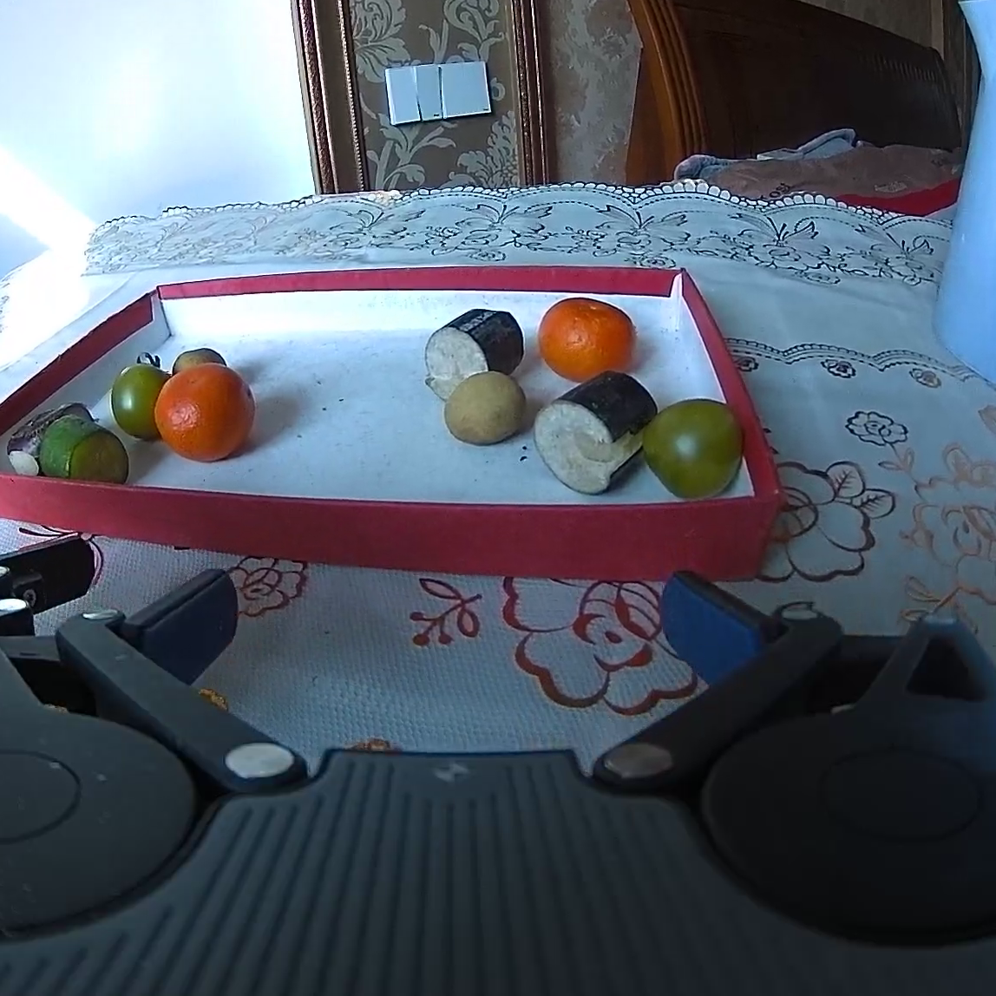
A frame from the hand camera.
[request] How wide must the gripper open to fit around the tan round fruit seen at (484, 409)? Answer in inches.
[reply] Approx. 1.3 inches
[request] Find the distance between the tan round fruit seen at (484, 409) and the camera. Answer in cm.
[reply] Approx. 24.3 centimeters
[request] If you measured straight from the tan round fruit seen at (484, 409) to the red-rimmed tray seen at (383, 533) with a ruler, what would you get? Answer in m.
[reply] Approx. 0.073 meters
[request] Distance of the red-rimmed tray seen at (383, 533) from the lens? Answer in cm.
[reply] Approx. 19.0 centimeters
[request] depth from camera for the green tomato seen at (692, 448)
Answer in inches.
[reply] Approx. 8.0 inches
